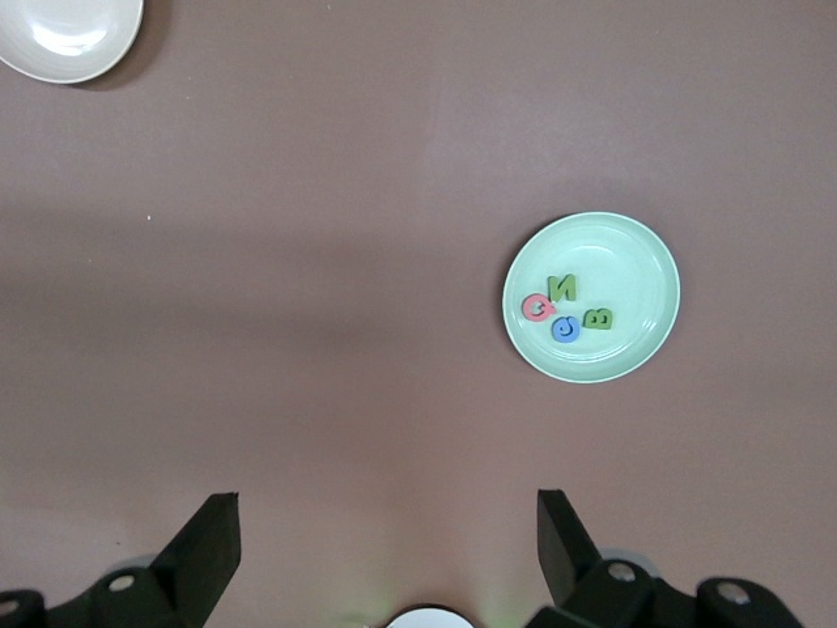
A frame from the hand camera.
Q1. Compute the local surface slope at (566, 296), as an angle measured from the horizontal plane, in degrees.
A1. 4

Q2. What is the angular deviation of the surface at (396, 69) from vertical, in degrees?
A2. 90

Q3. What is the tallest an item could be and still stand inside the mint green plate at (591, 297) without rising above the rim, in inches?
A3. 0.8

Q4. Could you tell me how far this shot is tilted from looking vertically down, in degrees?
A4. 14

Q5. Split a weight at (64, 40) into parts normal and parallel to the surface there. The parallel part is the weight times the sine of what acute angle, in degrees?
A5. 0

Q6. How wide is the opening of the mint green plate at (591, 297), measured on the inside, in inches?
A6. 7.3

